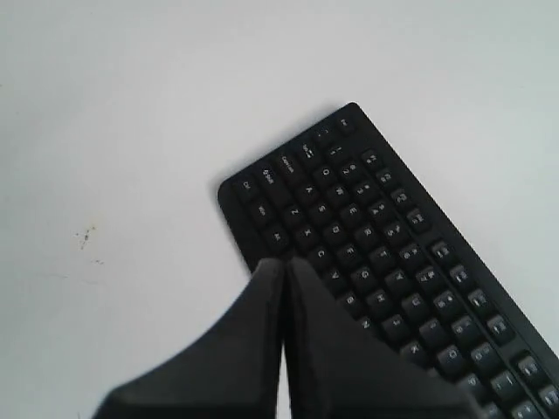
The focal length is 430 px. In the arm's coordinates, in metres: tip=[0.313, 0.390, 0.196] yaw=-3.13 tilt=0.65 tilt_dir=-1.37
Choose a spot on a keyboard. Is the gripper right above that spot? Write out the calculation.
Keyboard: at (333, 200)
Going straight down, the gripper lands at: (314, 315)
Offset right in the picture ≈ 0.015 m
Offset up in the picture ≈ 0.083 m
Picture right, in the arm's axes = (cos(yaw), sin(yaw)) = (cos(-3.13), sin(-3.13)) = (-1.000, -0.012)
Picture up, in the arm's axes = (-sin(yaw), cos(yaw)) = (0.012, -1.000)
Move = offset right × picture right + offset up × picture up = 0.015 × (-1.000, -0.012) + 0.083 × (0.012, -1.000) = (-0.014, -0.083) m
New position = tip + move = (0.313, 0.390) + (-0.014, -0.083) = (0.299, 0.307) m
Length of the move = √((-0.014)² + (-0.083)²) = 0.084 m
Lined up (within 0.02 m)? 0.084 ≥ 0.02, so no
